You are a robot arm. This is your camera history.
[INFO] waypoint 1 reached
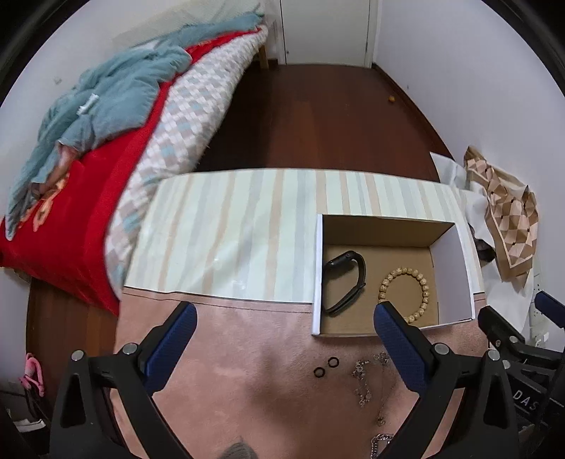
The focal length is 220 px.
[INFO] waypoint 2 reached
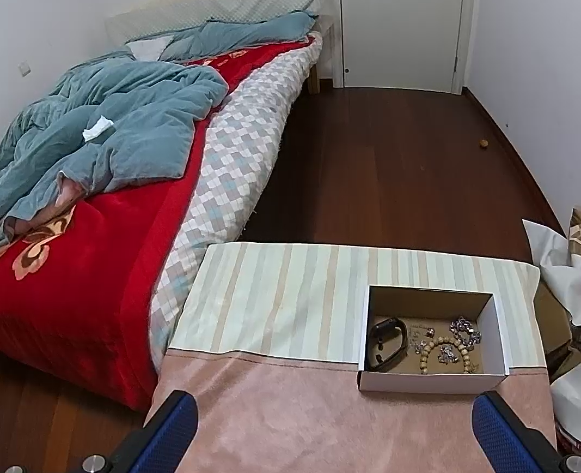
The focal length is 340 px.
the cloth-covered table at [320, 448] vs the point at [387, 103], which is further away the point at [387, 103]
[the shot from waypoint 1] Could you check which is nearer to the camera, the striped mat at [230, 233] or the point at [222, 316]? the point at [222, 316]
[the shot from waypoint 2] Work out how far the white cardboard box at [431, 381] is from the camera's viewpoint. approx. 33.1 centimetres
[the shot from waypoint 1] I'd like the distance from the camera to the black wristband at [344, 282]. approx. 25.6 centimetres
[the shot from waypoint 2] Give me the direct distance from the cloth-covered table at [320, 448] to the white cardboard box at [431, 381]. approx. 15.9 centimetres
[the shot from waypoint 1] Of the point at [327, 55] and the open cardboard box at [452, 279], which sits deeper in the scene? the point at [327, 55]
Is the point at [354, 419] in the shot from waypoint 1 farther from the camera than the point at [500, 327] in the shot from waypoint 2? no
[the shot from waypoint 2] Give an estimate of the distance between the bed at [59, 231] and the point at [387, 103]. approx. 196.9 centimetres
